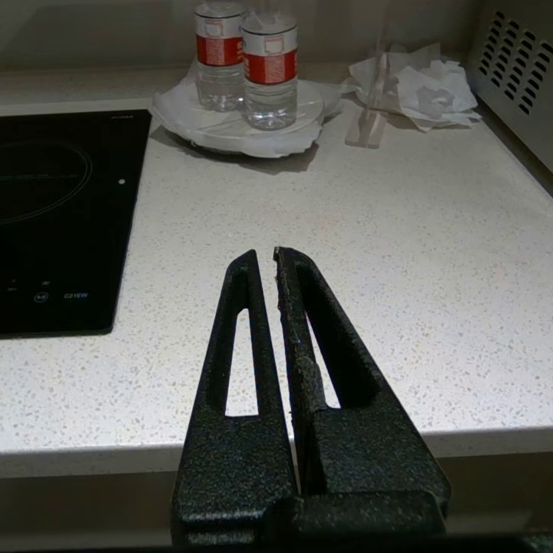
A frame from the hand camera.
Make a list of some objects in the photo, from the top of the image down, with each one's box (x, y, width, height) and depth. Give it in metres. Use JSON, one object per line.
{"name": "crumpled white tissue", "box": [346, 44, 136, 87], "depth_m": 0.667}
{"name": "crumpled white tissue", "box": [151, 68, 190, 90], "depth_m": 0.629}

